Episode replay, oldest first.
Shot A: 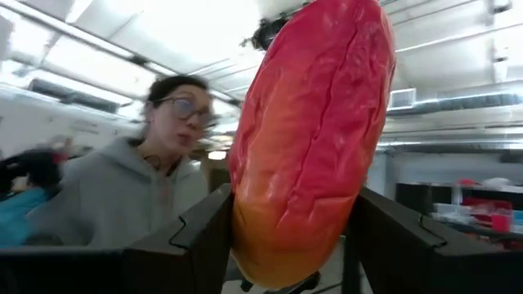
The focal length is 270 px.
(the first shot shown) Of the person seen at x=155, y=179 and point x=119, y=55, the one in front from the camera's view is the person seen at x=155, y=179.
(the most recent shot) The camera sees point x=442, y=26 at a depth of two hundred eighty-nine centimetres.
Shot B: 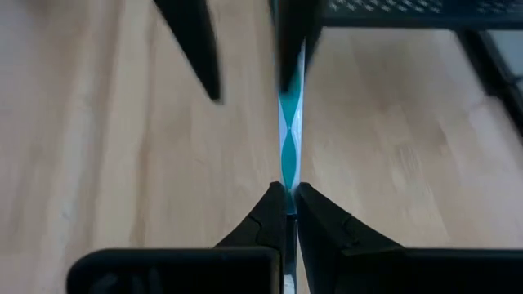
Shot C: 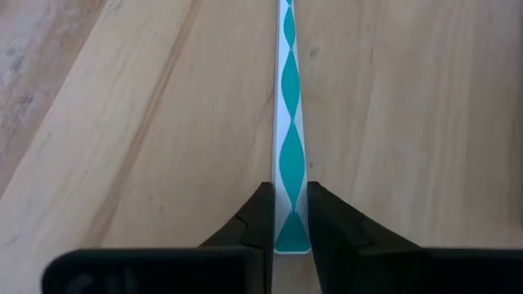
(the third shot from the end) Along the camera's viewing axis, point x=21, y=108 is four hundred three centimetres out.
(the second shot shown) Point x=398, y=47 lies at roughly forty centimetres from the camera.
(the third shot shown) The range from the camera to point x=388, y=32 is eleven centimetres.
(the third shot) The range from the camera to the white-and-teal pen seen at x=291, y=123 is ten centimetres.
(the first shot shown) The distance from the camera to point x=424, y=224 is seven centimetres.
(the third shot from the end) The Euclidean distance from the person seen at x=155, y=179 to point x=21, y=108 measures four hundred ninety-five centimetres.
